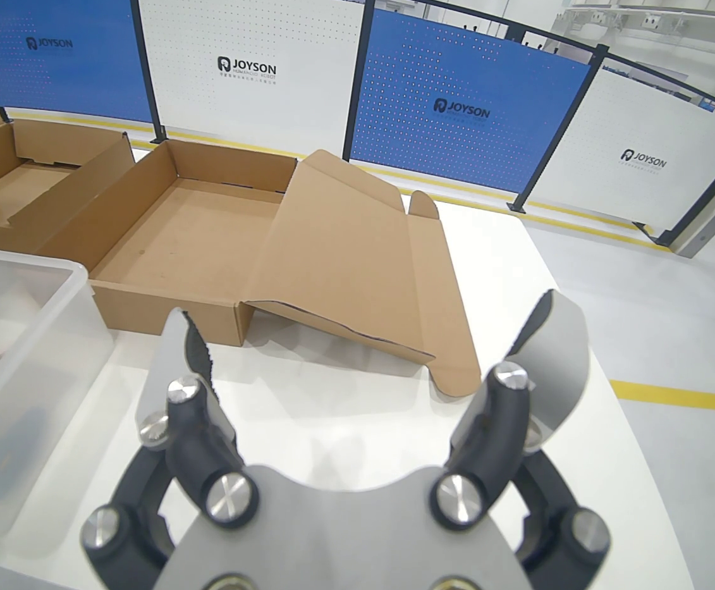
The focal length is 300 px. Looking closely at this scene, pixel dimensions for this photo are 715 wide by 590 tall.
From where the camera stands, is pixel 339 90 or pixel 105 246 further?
pixel 339 90

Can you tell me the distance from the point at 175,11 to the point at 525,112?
2399 millimetres

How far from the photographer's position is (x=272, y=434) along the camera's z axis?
0.261 metres

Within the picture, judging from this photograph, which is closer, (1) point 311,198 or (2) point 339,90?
(1) point 311,198

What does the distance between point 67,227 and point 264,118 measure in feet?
7.593

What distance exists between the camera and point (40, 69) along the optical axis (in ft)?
6.550

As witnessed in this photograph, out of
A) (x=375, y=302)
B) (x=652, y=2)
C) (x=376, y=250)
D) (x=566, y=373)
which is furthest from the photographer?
(x=652, y=2)

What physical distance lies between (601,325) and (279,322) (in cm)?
194.8

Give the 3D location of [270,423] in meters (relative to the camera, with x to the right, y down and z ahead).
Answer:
(-0.077, 0.115, 0.267)

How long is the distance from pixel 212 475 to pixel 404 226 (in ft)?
1.598

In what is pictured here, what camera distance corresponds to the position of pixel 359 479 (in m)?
0.249

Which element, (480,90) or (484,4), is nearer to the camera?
(480,90)

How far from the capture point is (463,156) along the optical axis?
2316 millimetres

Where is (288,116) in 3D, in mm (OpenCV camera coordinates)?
(-505, -1319, 2191)

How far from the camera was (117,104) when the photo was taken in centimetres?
218.5

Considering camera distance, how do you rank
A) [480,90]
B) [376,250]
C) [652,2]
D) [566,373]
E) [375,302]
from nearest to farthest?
[566,373] < [375,302] < [376,250] < [480,90] < [652,2]

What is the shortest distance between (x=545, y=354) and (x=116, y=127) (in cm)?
330.1

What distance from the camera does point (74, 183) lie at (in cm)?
37.0

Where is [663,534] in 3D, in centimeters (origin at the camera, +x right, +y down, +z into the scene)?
(28.4, 22.1, 25.3)

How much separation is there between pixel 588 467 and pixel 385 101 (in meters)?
2.355

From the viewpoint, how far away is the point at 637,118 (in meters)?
1.953

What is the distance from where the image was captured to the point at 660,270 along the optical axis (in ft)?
7.227

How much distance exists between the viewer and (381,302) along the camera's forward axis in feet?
1.150
